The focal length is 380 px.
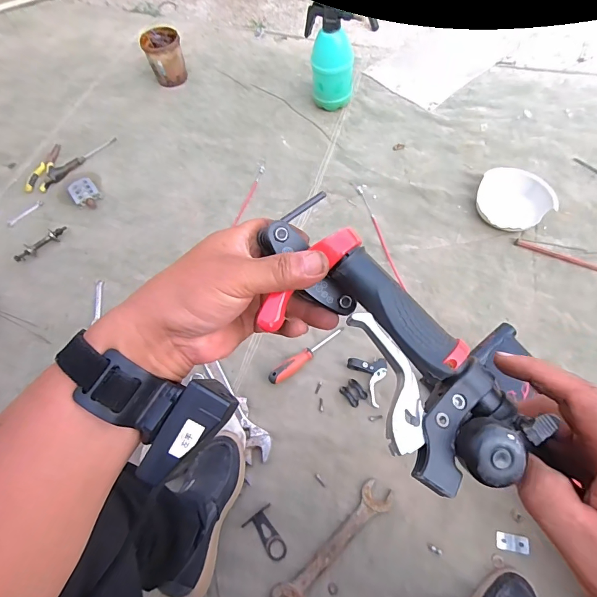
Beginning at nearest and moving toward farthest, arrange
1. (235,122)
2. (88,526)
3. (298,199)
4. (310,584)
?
1. (88,526)
2. (310,584)
3. (298,199)
4. (235,122)

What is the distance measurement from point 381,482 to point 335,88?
3.362 ft

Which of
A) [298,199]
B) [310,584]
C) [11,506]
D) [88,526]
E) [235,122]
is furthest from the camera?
[235,122]

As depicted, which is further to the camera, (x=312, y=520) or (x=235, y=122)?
(x=235, y=122)

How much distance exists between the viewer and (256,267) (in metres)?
0.234

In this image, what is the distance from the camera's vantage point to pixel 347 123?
1.131m

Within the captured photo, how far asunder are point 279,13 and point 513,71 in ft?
2.857

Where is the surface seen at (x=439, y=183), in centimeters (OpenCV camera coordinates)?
(38.5, -31.5, 102.8)

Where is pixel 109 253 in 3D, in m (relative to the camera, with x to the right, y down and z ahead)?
(-0.483, -0.116, 0.958)

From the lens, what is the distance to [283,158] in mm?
1086

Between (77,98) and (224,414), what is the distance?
4.321ft

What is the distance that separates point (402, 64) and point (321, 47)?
0.389 metres

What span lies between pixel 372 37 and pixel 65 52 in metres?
1.073

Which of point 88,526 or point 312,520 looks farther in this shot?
point 312,520

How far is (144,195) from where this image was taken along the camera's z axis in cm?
101.9

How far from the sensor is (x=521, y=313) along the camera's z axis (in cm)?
85.4

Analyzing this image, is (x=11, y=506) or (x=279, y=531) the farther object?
(x=279, y=531)

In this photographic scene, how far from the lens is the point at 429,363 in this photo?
0.227 metres

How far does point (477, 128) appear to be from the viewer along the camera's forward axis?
3.682 ft

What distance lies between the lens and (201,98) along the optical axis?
1191 millimetres

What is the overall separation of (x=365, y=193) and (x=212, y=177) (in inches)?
17.00

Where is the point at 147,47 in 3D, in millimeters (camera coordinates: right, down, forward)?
(-453, -753, 1125)

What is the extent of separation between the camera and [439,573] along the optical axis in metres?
0.641
